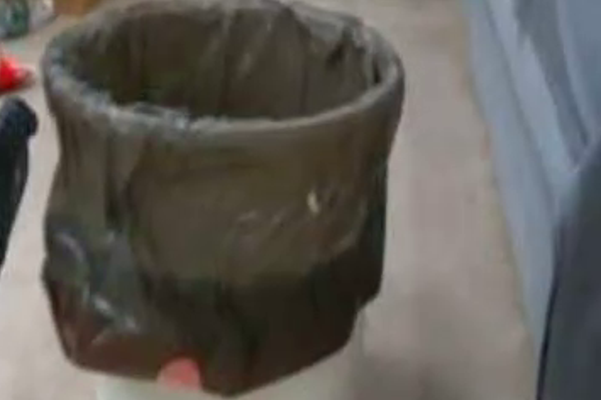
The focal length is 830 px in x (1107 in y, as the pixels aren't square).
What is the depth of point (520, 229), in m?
0.83
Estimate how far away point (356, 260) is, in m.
0.55
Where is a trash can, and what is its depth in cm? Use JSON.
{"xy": [215, 224], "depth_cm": 49.0}
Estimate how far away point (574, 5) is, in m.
0.59
